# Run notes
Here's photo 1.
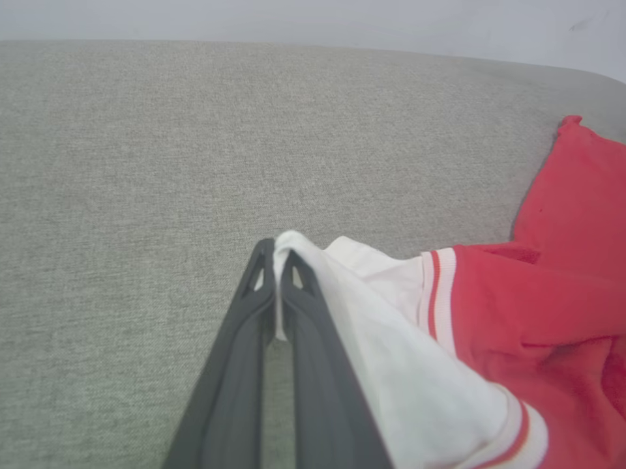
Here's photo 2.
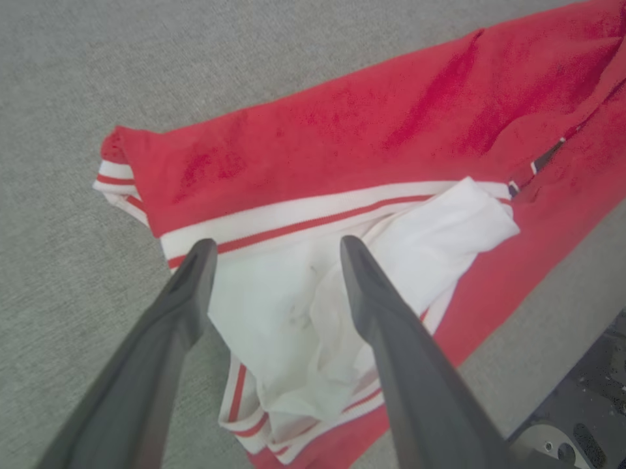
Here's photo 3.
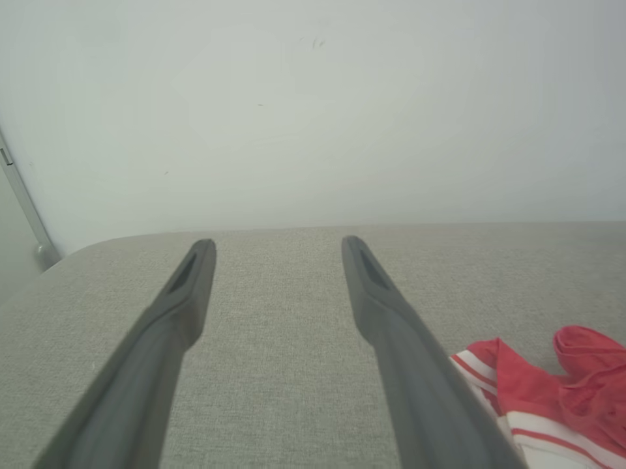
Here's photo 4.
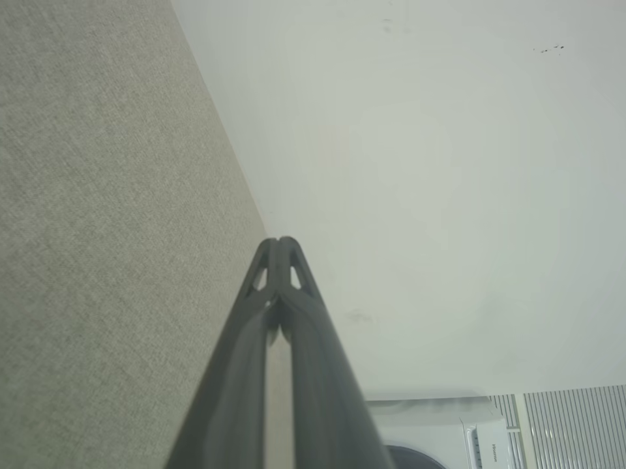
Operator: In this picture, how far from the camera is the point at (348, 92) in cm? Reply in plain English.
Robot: The picture puts the point at (348, 92) at a depth of 56.3cm.
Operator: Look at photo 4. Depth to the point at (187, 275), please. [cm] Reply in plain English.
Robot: The camera is separated from the point at (187, 275) by 24.1cm.
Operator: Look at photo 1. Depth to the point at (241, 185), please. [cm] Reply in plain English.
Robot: The estimated depth of the point at (241, 185) from the camera is 19.5cm.
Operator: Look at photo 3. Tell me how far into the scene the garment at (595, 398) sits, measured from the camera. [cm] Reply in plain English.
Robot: The garment at (595, 398) has a depth from the camera of 16.9cm.
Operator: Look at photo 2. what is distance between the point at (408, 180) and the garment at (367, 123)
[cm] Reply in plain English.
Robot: Measured in 3D, the distance from the point at (408, 180) to the garment at (367, 123) is 4.0cm.
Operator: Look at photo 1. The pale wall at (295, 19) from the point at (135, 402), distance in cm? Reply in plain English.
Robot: The distance from the pale wall at (295, 19) to the point at (135, 402) is 56.3cm.
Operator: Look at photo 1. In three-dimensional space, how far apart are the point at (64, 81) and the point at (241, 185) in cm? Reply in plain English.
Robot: The distance from the point at (64, 81) to the point at (241, 185) is 18.7cm.
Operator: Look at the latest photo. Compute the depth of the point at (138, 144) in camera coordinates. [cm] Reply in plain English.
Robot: The z-distance from the camera to the point at (138, 144) is 20.7cm.
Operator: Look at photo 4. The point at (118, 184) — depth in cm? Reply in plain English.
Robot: The scene depth at the point at (118, 184) is 18.5cm.
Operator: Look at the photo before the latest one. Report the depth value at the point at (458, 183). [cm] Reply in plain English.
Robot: Seen from the camera, the point at (458, 183) lies at a depth of 62.7cm.
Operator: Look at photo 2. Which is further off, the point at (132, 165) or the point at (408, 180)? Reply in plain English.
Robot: Between the point at (132, 165) and the point at (408, 180), the object deeper in the scene is the point at (408, 180).
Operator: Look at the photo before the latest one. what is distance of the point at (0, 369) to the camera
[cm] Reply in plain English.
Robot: The estimated depth of the point at (0, 369) from the camera is 26.1cm.
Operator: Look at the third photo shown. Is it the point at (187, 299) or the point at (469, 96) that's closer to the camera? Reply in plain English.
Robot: Comparing the point at (187, 299) with the point at (469, 96), the nearer to the camera is the point at (187, 299).
